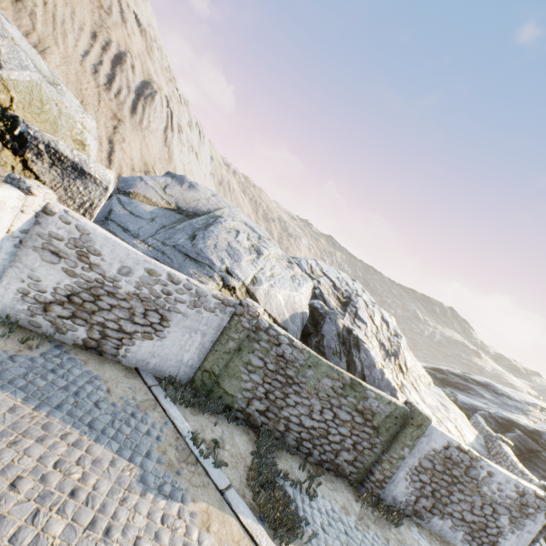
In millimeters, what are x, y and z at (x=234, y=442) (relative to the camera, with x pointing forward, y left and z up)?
(7359, 1046, -4565)

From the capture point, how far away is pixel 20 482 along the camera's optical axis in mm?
4020

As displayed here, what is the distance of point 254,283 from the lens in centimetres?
973

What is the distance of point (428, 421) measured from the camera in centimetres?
841

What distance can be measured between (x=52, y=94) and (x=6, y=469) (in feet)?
35.0

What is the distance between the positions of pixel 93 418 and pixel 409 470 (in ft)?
30.4

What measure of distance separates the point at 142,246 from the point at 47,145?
3308 millimetres

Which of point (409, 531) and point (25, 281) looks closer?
point (25, 281)

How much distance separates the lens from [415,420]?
8398mm

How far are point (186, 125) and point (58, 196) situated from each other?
42141 millimetres

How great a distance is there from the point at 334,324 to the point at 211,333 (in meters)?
5.94

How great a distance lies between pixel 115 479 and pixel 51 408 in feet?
6.17

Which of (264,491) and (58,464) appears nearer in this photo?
(58,464)

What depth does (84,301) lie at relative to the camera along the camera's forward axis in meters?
6.94

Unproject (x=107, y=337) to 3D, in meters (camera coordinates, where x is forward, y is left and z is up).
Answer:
(7.29, 4.41, -1.72)

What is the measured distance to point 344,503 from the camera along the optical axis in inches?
304

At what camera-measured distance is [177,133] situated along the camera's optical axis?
1372 inches

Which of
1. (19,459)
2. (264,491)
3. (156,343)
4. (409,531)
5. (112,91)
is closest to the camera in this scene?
(19,459)

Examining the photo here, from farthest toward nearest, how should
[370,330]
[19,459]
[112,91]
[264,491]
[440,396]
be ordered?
1. [112,91]
2. [440,396]
3. [370,330]
4. [264,491]
5. [19,459]

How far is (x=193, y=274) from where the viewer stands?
8523mm

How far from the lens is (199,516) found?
5074 mm

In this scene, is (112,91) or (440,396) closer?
(440,396)

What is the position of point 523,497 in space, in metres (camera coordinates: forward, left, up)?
(9.01, -8.26, -7.42)
